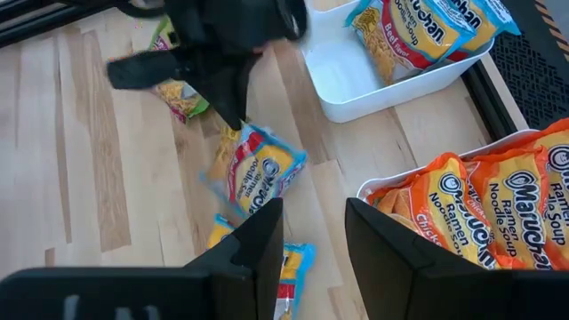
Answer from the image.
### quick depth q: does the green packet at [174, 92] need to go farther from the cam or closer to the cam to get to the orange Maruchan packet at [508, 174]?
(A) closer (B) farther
(A)

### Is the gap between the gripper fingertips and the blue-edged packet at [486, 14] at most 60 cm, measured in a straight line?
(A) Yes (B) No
(A)

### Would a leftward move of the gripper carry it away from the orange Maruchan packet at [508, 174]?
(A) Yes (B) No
(A)

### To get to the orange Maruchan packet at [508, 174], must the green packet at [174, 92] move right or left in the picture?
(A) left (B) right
(B)

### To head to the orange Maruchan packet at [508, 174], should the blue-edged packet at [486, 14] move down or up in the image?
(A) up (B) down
(B)

